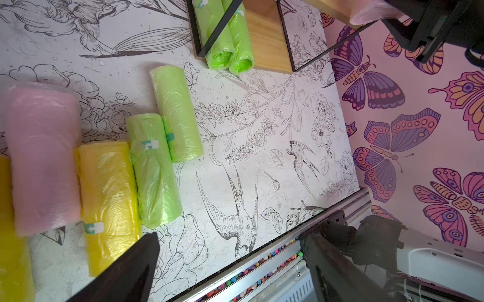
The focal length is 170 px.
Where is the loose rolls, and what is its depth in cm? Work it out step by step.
Pixel: (154, 170)
Edges: (140, 114), (163, 224)
Apparent span = sqrt((163 - 140)^2 + (224 - 114)^2) = 112 px
Physical span: about 13.1 cm
Distance from the camera = focal length * physical span / apparent span = 170 * 13.1 / 112 = 19.9 cm
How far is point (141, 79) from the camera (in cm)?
26.8
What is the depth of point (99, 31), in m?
0.246
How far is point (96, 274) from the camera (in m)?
0.176
